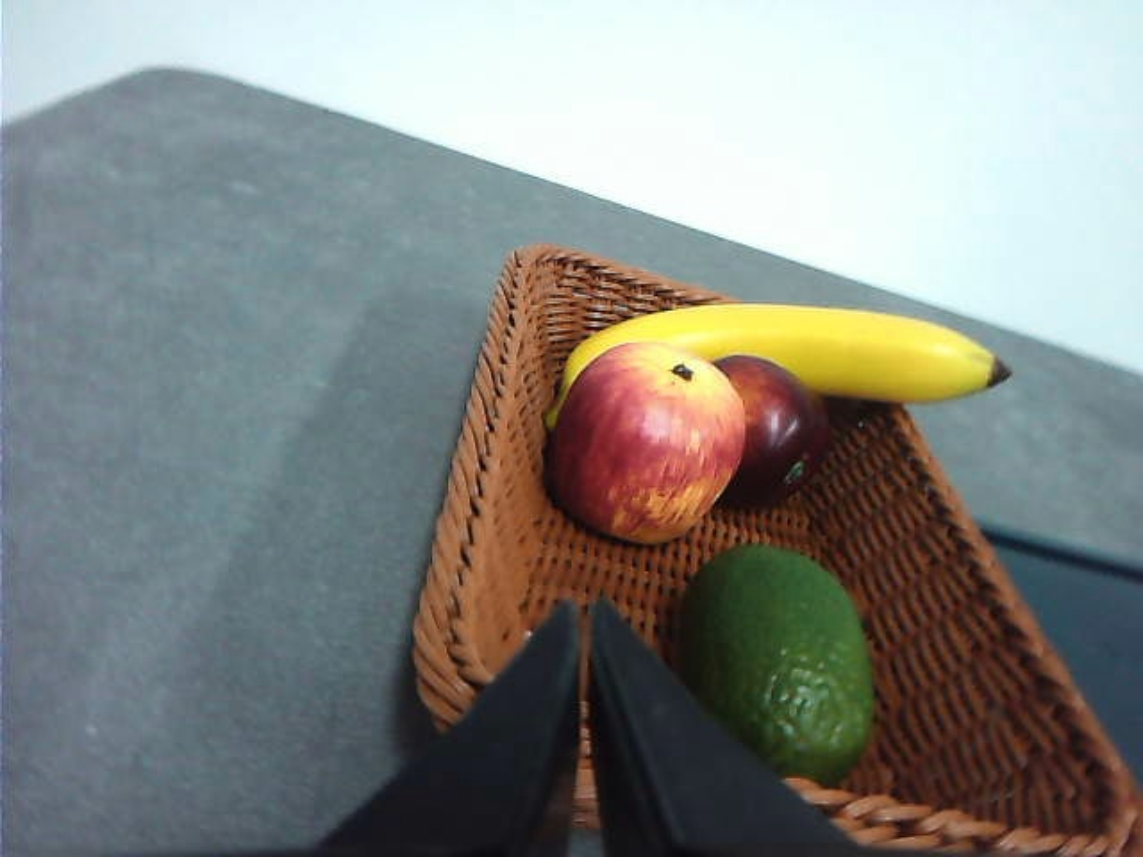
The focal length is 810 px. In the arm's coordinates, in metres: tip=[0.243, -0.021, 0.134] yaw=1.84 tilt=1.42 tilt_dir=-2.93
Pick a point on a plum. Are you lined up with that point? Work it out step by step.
Plum: pixel (781, 427)
Spot straight below the gripper: below the image
Gap right in the image: about 0.102 m
Gap up in the image: about 0.199 m
Image right, in the arm's axes = (cos(yaw), sin(yaw)) = (cos(1.84), sin(1.84)) = (-0.266, 0.964)
Image up, in the arm's axes = (-sin(yaw), cos(yaw)) = (-0.964, -0.266)
Move = gap right * image right + gap up * image up = 0.102 * (-0.266, 0.964) + 0.199 * (-0.964, -0.266) = (-0.219, 0.045) m
Goal = tip + move = (0.243, -0.021) + (-0.219, 0.045) = (0.024, 0.024) m
Distance to move = sqrt((-0.219)^2 + 0.045^2) = 0.224 m
Lined up (within 0.02 m)? 0.224 >= 0.02, so no
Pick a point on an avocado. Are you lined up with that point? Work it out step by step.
Avocado: pixel (781, 663)
Spot straight below the gripper: below the image
Gap right in the image: about 0.073 m
Gap up in the image: about 0.066 m
Image right, in the arm's axes = (cos(yaw), sin(yaw)) = (cos(1.84), sin(1.84)) = (-0.266, 0.964)
Image up, in the arm's axes = (-sin(yaw), cos(yaw)) = (-0.964, -0.266)
Move = gap right * image right + gap up * image up = 0.073 * (-0.266, 0.964) + 0.066 * (-0.964, -0.266) = (-0.083, 0.053) m
Goal = tip + move = (0.243, -0.021) + (-0.083, 0.053) = (0.160, 0.032) m
Distance to move = sqrt((-0.083)^2 + 0.053^2) = 0.098 m
Lined up (within 0.02 m)? 0.098 >= 0.02, so no
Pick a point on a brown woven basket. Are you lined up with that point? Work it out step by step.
Brown woven basket: pixel (479, 538)
Spot straight below the gripper: below the image
Gap right in the image: about -0.013 m
Gap up in the image: about 0.080 m
Image right, in the arm's axes = (cos(yaw), sin(yaw)) = (cos(1.84), sin(1.84)) = (-0.266, 0.964)
Image up, in the arm's axes = (-sin(yaw), cos(yaw)) = (-0.964, -0.266)
Move = gap right * image right + gap up * image up = -0.013 * (-0.266, 0.964) + 0.080 * (-0.964, -0.266) = (-0.074, -0.034) m
Goal = tip + move = (0.243, -0.021) + (-0.074, -0.034) = (0.169, -0.055) m
Distance to move = sqrt((-0.074)^2 + (-0.034)^2) = 0.081 m
Lined up (within 0.02 m)? 0.081 >= 0.02, so no
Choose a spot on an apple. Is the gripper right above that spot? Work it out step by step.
Apple: pixel (643, 441)
Spot straight below the gripper: below the image
Gap right in the image: about 0.037 m
Gap up in the image: about 0.149 m
Image right, in the arm's axes = (cos(yaw), sin(yaw)) = (cos(1.84), sin(1.84)) = (-0.266, 0.964)
Image up, in the arm's axes = (-sin(yaw), cos(yaw)) = (-0.964, -0.266)
Move = gap right * image right + gap up * image up = 0.037 * (-0.266, 0.964) + 0.149 * (-0.964, -0.266) = (-0.153, -0.004) m
Goal = tip + move = (0.243, -0.021) + (-0.153, -0.004) = (0.090, -0.025) m
Distance to move = sqrt((-0.153)^2 + (-0.004)^2) = 0.153 m
Lined up (within 0.02 m)? 0.153 >= 0.02, so no
